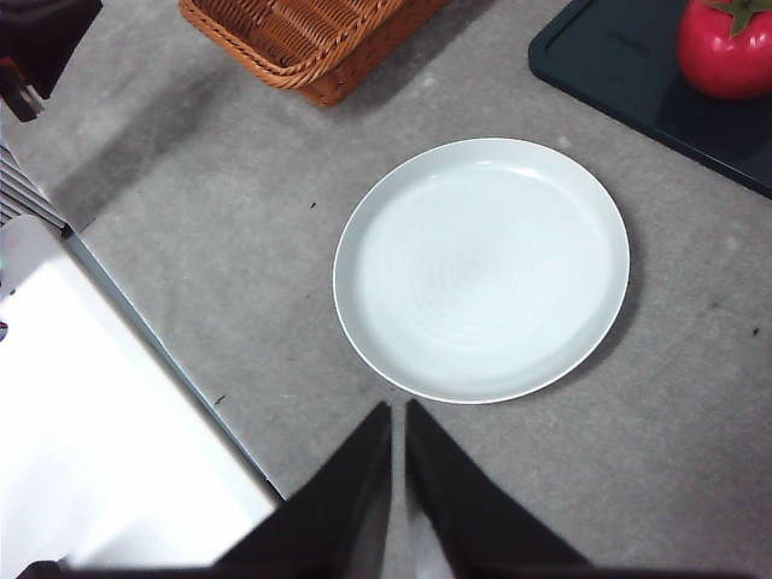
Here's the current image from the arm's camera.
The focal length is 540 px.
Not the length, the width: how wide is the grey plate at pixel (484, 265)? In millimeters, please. 185 mm
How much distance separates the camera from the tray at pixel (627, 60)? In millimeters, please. 390 mm
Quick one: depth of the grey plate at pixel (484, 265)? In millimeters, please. 355 mm
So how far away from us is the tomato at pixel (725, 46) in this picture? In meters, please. 0.317 m
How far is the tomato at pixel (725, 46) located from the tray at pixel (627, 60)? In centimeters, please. 8.1 cm
